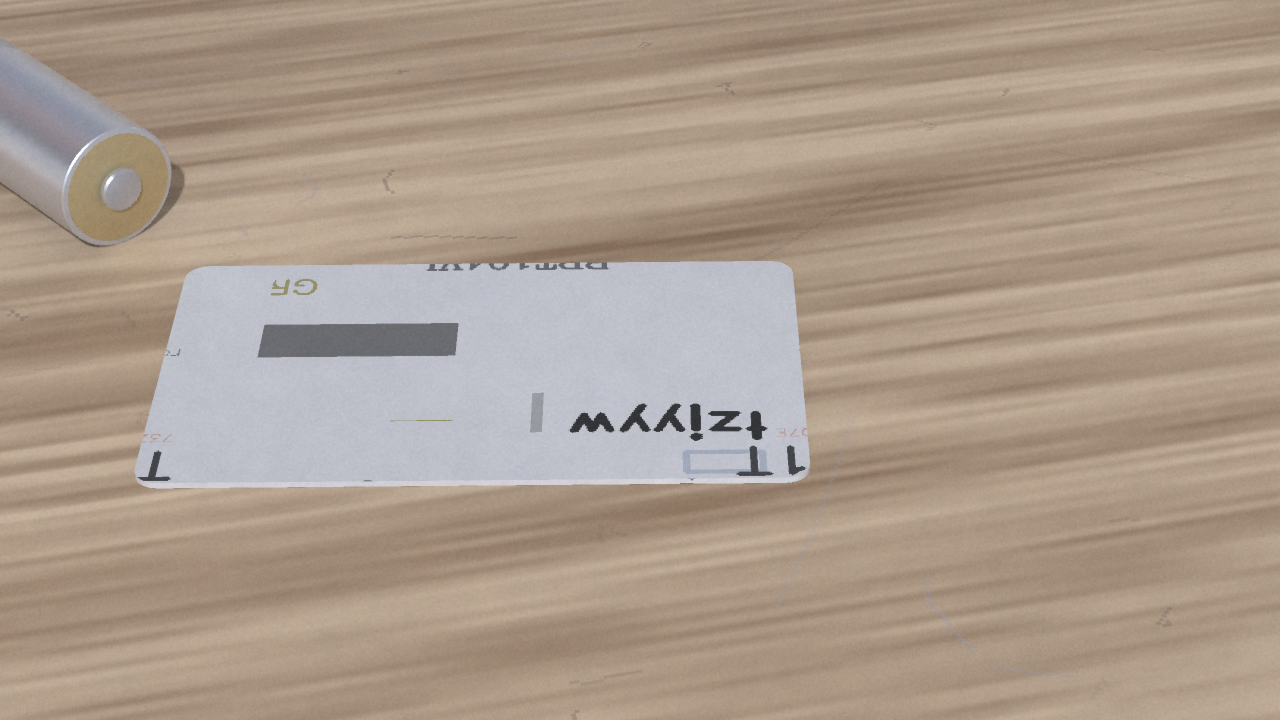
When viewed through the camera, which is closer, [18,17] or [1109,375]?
[1109,375]

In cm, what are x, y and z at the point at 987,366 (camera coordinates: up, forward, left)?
(-0.1, 38.0, -4.7)

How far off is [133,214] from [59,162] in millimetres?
14

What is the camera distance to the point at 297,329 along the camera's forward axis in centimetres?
38.8

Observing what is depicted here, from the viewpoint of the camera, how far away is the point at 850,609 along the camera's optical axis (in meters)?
0.335

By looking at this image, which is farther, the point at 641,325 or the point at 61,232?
the point at 61,232

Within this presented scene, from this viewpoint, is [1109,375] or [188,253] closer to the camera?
[1109,375]

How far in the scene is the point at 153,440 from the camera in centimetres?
36.5

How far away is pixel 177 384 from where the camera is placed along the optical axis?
37.7 cm

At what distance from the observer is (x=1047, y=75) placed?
453mm

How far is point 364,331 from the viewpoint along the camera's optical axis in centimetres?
38.7

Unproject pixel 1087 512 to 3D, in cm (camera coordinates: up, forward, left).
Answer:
(-1.9, 35.1, -5.6)

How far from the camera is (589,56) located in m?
0.460

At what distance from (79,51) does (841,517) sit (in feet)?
0.580

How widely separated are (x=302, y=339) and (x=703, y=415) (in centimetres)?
5.8

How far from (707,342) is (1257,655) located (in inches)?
3.63

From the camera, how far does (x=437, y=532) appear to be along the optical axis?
0.349 m

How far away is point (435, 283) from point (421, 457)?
4.3 cm

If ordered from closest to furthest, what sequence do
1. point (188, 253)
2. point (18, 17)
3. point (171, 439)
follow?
1. point (171, 439)
2. point (188, 253)
3. point (18, 17)

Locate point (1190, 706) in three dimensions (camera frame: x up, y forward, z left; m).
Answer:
(-0.039, 0.319, -0.062)

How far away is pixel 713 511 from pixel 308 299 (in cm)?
7.5

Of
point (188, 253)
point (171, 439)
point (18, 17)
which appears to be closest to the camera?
point (171, 439)

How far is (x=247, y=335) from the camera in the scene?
0.387m
